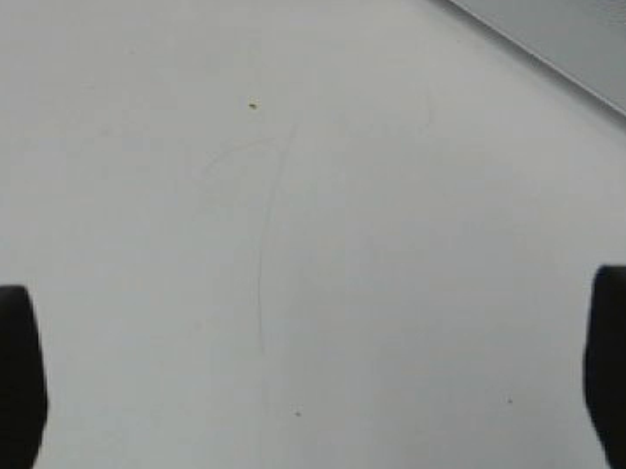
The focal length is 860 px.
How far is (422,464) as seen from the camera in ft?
1.23

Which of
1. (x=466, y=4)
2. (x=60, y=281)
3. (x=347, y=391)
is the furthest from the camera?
(x=466, y=4)

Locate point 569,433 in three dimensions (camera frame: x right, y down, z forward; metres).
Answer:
(0.108, 0.083, 0.375)

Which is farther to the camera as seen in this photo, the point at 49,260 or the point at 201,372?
the point at 49,260

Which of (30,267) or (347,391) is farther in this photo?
(30,267)

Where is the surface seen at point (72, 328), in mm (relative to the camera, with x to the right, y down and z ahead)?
(-117, 45, 426)

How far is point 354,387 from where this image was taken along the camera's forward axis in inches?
15.55

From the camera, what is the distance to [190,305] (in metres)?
0.43

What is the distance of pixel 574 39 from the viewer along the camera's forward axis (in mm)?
412

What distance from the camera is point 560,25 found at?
41.6 cm

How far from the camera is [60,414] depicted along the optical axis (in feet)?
1.32

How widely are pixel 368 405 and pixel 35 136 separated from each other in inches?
10.00

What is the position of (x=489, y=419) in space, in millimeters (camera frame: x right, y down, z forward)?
(76, 78, 382)

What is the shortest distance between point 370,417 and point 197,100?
0.718 ft

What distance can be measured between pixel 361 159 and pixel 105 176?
143 mm

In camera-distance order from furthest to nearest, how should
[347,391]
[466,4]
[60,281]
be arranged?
[466,4] → [60,281] → [347,391]

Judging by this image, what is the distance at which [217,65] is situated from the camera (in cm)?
52.1

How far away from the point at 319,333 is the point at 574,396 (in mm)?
116

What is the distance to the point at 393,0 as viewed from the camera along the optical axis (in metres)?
0.54

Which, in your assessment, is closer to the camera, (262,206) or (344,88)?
(262,206)

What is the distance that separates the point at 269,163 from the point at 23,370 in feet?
1.19

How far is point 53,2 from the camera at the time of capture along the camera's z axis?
0.57 meters

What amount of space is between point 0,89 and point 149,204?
0.14 m
